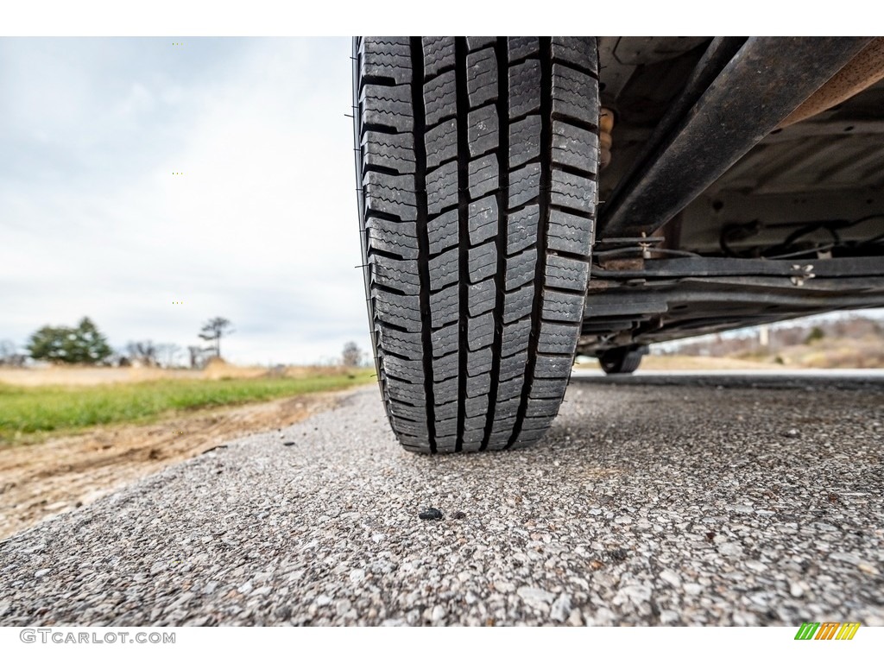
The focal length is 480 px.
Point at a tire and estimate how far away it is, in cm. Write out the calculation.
Pixel: (474, 228)
Edge pixels: (470, 447), (477, 37)
Size in pixels = sqrt((477 - 470)^2 + (447 - 37)^2) = 410 px
Real size: about 43.0 cm
Distance from the camera = focal length * real size / size in pixels = 480 * 43.0 / 410 = 50.3 cm
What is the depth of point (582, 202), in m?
0.50
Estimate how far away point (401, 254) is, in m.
0.51
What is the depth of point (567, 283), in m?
0.53
